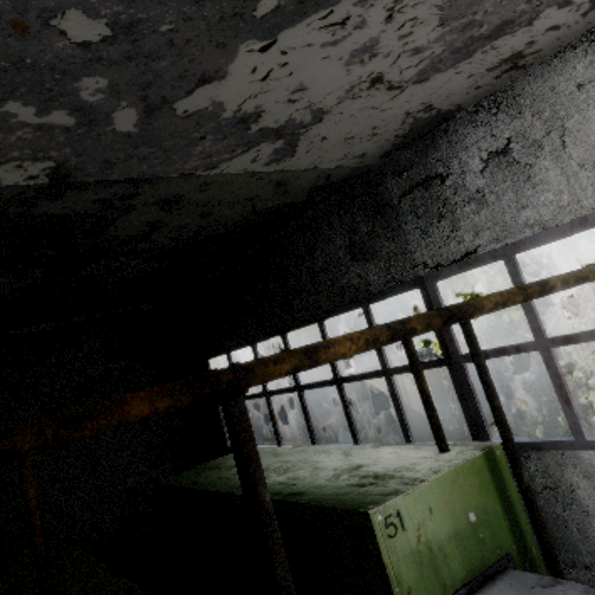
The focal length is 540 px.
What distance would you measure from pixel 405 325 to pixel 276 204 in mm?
5711

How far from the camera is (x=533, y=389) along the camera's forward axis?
23355 millimetres

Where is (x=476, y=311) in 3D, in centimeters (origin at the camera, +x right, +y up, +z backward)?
(119, -7, -378)

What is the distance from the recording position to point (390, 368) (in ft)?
29.7

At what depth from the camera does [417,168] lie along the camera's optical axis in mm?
7751

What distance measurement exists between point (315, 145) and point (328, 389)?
12.1 m

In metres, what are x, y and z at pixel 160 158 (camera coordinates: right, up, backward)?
(-1.50, 1.53, -5.60)

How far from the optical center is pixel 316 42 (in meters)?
4.26

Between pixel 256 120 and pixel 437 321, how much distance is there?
3.00 m

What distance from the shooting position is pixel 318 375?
2212 cm

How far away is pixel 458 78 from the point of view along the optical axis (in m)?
5.87

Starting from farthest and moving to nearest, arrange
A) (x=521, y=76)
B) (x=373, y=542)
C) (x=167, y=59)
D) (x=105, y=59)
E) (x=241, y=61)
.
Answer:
(x=521, y=76) > (x=373, y=542) > (x=241, y=61) > (x=167, y=59) > (x=105, y=59)

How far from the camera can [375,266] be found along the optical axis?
28.9 ft

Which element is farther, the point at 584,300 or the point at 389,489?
the point at 584,300

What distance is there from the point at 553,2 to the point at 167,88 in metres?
3.60

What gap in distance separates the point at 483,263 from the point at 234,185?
3.45 meters

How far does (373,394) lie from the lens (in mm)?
18742

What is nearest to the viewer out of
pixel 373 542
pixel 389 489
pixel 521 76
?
pixel 373 542

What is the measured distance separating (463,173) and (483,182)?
32 centimetres

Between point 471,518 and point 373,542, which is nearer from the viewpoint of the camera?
point 373,542

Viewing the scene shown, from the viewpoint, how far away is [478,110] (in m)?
6.82

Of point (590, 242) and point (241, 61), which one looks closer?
point (241, 61)

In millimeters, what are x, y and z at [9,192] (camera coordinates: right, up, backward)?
(-3021, 1109, -5288)
